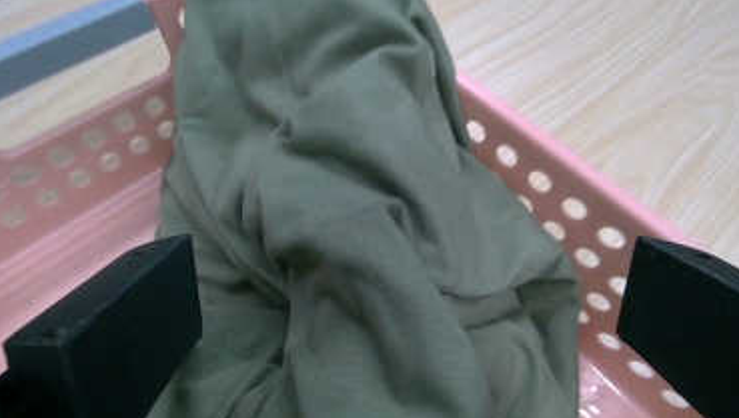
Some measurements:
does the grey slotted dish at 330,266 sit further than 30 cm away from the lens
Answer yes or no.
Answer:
I can't tell, because I don't see any grey slotted dish.
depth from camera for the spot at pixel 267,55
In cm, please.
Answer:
15.3 cm
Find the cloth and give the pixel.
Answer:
365,261
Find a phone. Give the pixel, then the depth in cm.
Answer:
I don't see a phone.
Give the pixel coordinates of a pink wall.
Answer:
567,211
